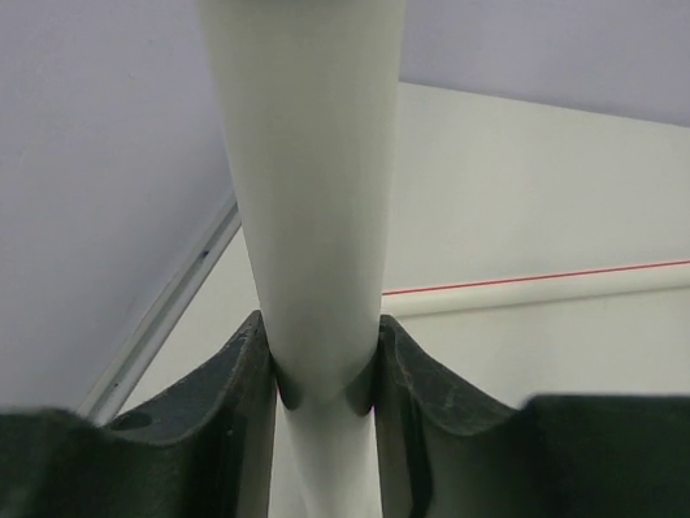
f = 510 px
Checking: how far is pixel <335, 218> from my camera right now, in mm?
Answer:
Pixel <335, 218> sits about 82 mm away.
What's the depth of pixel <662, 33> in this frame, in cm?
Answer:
Roughly 53.9 cm.
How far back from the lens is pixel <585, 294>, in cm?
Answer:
It's 44.1 cm away.
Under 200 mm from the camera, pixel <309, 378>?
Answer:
Yes.
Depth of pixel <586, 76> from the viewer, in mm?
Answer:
Maybe 596 mm.
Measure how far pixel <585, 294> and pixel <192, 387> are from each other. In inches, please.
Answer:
It's about 16.6 in.
